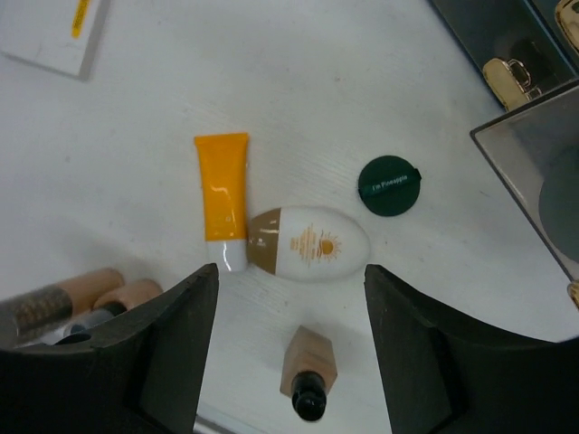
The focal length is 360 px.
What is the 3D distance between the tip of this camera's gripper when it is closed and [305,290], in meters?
0.16

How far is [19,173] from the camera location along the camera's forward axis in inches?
12.19

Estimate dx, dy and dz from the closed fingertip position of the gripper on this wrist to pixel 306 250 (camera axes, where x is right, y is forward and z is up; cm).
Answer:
(1.2, 13.3, -0.1)

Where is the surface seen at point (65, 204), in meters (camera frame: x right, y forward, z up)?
(-0.201, 0.310, 0.013)

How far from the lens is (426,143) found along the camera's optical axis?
0.30 m

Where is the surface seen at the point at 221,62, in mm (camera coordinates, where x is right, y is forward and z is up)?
(-63, 304, 135)

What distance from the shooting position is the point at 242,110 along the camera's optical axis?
0.30 m

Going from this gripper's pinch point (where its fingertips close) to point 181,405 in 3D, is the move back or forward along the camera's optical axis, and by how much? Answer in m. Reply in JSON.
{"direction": "back", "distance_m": 0.047}

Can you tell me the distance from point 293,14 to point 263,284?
0.23 m

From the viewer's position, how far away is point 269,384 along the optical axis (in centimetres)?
30.9

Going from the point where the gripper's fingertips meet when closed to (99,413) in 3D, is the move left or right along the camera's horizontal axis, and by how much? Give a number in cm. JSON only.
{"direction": "left", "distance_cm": 3.2}

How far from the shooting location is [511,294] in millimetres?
303

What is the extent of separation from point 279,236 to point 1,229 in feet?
0.82

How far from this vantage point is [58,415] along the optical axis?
0.06 m

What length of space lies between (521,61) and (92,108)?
1.110 ft

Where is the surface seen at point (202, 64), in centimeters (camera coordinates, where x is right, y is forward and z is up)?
(-7.9, 30.4, 13.3)

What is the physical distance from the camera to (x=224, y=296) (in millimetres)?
309

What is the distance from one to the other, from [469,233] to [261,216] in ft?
0.58

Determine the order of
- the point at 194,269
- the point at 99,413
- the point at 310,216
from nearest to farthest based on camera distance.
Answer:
1. the point at 99,413
2. the point at 310,216
3. the point at 194,269

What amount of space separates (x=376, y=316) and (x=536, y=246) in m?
0.25

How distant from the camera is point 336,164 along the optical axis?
30.4 centimetres

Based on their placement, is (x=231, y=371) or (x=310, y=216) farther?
(x=231, y=371)

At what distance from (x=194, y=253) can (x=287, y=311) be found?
0.09 meters

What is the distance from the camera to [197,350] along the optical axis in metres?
0.12

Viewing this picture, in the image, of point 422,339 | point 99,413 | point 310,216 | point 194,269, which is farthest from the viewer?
point 194,269

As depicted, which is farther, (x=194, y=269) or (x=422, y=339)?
(x=194, y=269)

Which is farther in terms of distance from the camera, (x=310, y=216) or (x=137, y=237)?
(x=137, y=237)
